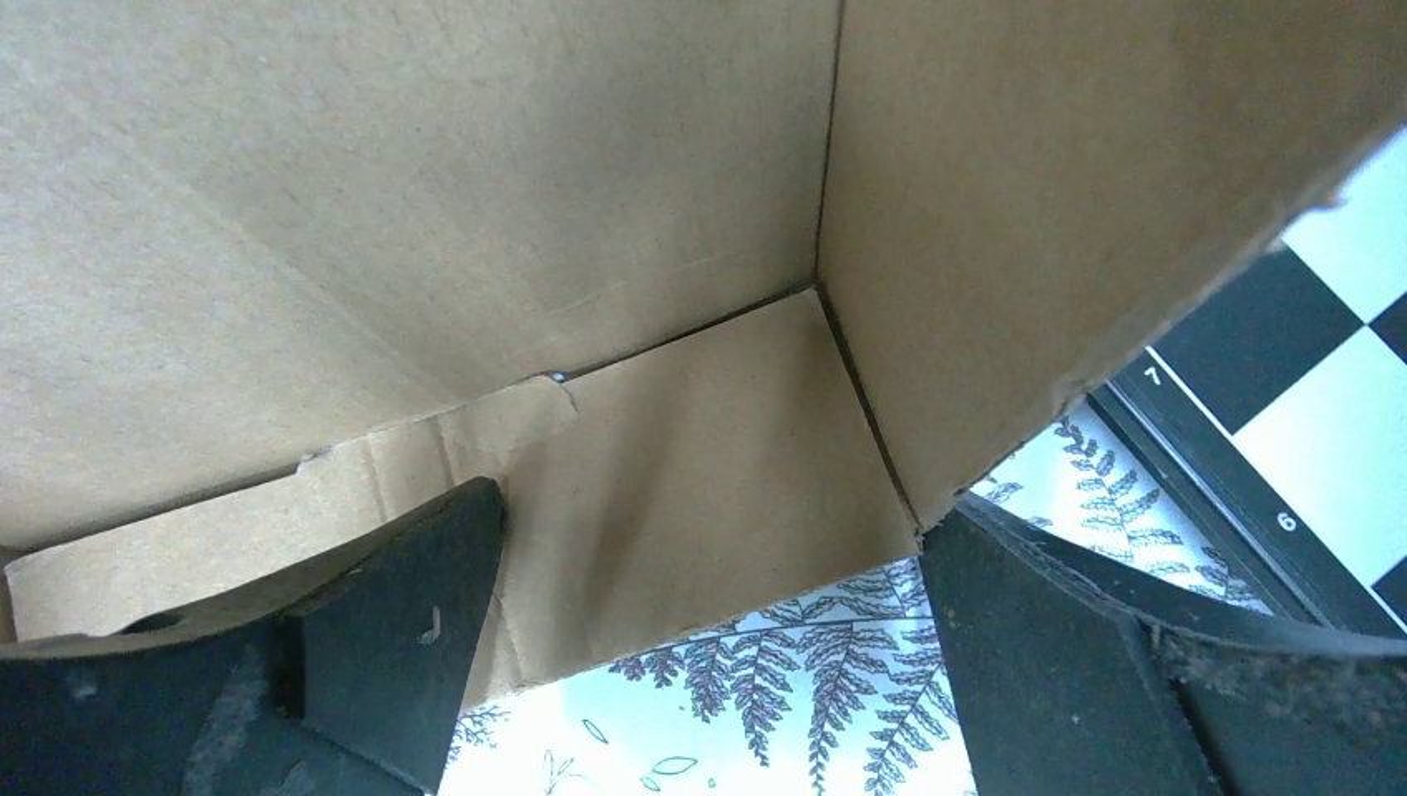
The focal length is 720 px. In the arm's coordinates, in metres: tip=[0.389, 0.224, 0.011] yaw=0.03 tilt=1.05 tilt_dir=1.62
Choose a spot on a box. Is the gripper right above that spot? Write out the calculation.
Box: pixel (691, 264)
Going straight down, the gripper lands at: (706, 494)
Gap right in the image ≈ -0.002 m
Gap up in the image ≈ 0.038 m
Image right, in the arm's axes = (cos(yaw), sin(yaw)) = (cos(0.03), sin(0.03)) = (1.000, 0.030)
Image up, in the arm's axes = (-sin(yaw), cos(yaw)) = (-0.030, 1.000)
Move = gap right × image right + gap up × image up = -0.002 × (1.000, 0.030) + 0.038 × (-0.030, 1.000) = (-0.003, 0.038) m
New position = tip + move = (0.389, 0.224) + (-0.003, 0.038) = (0.386, 0.262) m
Distance to move = √((-0.003)² + 0.038²) = 0.038 m
Lined up (within 0.02 m)? 0.038 ≥ 0.02, so no
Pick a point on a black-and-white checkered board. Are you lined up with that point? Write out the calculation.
Black-and-white checkered board: pixel (1281, 364)
Going straight down, the gripper lands at: (706, 494)
Gap right in the image ≈ 0.112 m
Gap up in the image ≈ 0.023 m
Image right, in the arm's axes = (cos(yaw), sin(yaw)) = (cos(0.03), sin(0.03)) = (1.000, 0.030)
Image up, in the arm's axes = (-sin(yaw), cos(yaw)) = (-0.030, 1.000)
Move = gap right × image right + gap up × image up = 0.112 × (1.000, 0.030) + 0.023 × (-0.030, 1.000) = (0.111, 0.026) m
New position = tip + move = (0.389, 0.224) + (0.111, 0.026) = (0.500, 0.250) m
Distance to move = √(0.111² + 0.026²) = 0.114 m
Lined up (within 0.02 m)? 0.114 ≥ 0.02, so no
